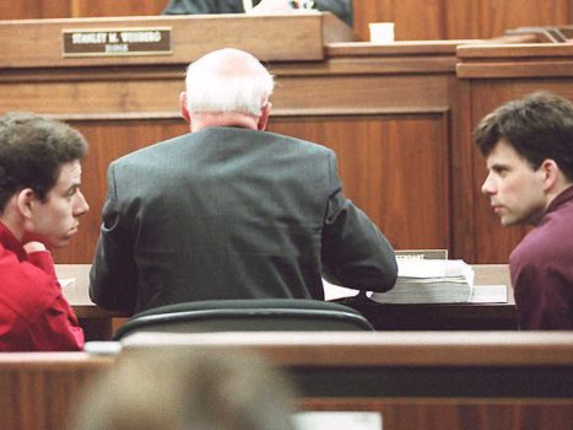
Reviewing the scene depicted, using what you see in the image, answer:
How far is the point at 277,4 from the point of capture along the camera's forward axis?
10.7 meters

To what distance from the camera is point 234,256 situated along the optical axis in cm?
593

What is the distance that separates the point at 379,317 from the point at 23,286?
1210 mm

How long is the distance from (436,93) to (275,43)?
62cm

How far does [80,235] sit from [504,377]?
6571mm

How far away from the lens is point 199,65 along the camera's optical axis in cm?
659

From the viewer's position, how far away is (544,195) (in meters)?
6.52

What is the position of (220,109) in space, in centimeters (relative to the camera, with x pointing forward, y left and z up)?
(649, 16, 25)

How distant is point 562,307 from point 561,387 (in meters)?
2.05

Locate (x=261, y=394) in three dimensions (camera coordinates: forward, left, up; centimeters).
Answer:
(191, 2, -13)

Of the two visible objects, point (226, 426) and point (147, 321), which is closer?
point (226, 426)

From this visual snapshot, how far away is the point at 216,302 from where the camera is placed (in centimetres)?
457

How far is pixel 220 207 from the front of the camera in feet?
19.7

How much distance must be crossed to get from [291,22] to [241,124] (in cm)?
354

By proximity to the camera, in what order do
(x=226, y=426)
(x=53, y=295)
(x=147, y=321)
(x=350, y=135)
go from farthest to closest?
(x=350, y=135) > (x=53, y=295) > (x=147, y=321) > (x=226, y=426)

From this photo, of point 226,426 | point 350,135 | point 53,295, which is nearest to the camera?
point 226,426

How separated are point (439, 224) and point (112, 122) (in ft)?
4.20

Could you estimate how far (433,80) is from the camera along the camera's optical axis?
33.0ft

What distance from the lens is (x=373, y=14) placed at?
1446cm

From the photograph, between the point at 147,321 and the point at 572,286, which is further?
the point at 572,286

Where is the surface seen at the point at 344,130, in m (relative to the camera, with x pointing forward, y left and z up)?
(10.07, -0.21, 0.31)

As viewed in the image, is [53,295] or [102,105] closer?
[53,295]

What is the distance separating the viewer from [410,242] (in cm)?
997
